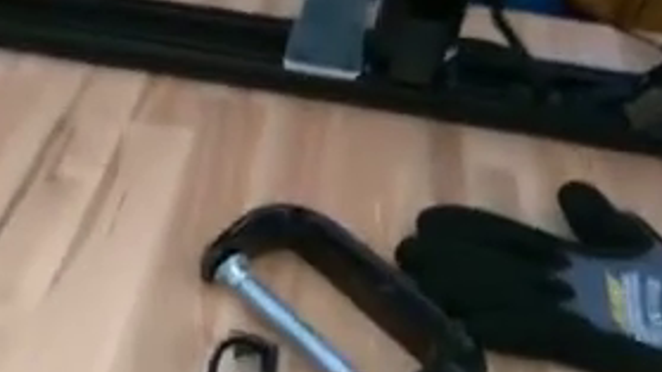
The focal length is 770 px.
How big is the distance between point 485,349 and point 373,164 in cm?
15.1

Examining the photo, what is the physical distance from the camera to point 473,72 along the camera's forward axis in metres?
0.57

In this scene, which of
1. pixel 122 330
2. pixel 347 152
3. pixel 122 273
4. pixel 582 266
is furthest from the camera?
pixel 347 152

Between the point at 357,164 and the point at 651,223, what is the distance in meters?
0.18

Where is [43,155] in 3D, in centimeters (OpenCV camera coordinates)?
(-17.4, -2.0, 45.1)

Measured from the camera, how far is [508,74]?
0.57 metres

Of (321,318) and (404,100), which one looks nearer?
(321,318)

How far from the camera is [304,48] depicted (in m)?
0.55

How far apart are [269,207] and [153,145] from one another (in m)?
0.10

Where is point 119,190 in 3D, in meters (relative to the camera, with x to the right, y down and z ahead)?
(-0.123, 0.002, 0.438)

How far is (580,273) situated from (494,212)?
0.238 ft

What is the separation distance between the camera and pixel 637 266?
432mm

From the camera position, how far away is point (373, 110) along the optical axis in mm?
544

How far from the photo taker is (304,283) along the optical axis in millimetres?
405

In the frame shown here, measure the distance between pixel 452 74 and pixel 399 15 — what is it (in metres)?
0.06

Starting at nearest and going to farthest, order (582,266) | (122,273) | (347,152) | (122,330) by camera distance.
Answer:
(122,330) < (122,273) < (582,266) < (347,152)

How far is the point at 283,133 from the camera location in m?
0.51

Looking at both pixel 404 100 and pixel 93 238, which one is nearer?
pixel 93 238

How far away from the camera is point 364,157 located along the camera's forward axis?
50.0 centimetres

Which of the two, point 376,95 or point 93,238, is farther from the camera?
point 376,95

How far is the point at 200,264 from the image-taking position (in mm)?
391

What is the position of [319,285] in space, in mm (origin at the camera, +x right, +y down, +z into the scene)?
(-7, 53, 406)

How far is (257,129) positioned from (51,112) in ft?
0.44
